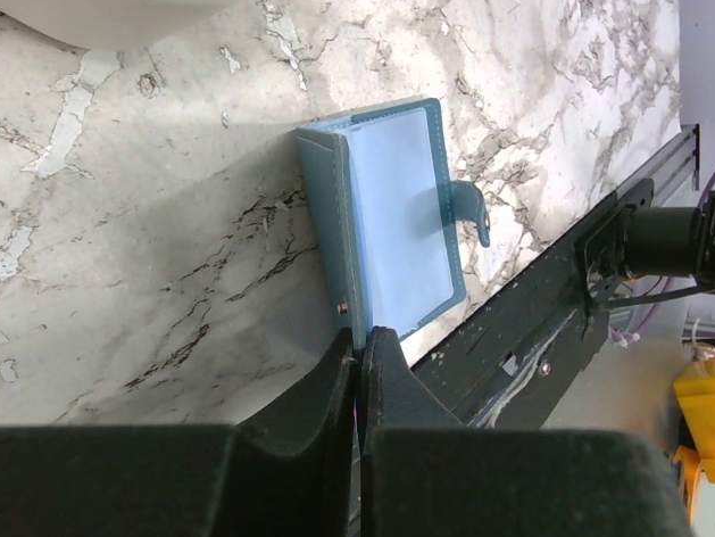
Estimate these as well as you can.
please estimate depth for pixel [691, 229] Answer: Estimated at 385 mm.
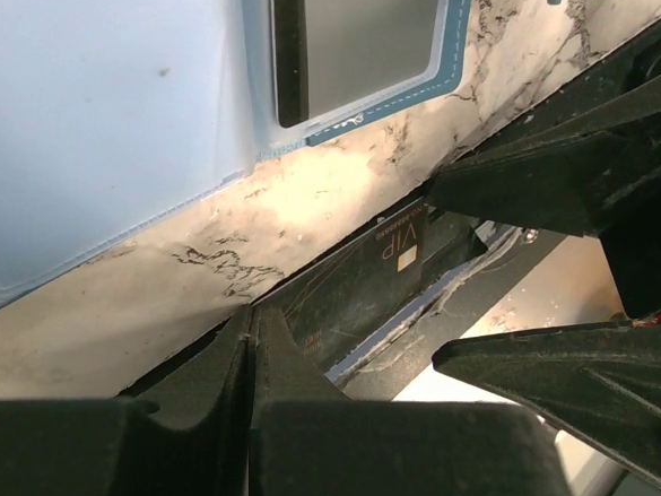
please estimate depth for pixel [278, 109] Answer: Estimated at 105 mm.
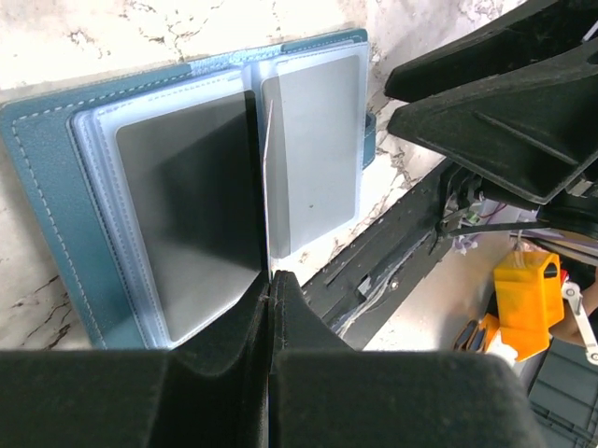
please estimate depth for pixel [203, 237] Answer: Estimated at 147 mm.
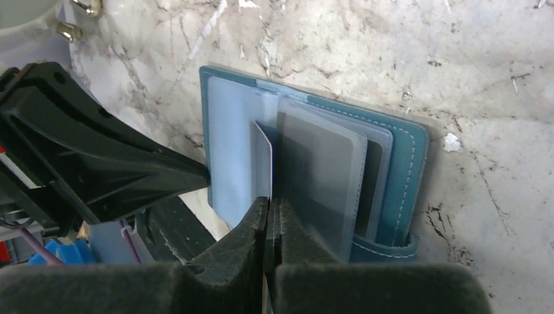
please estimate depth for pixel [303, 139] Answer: Estimated at 157 mm.
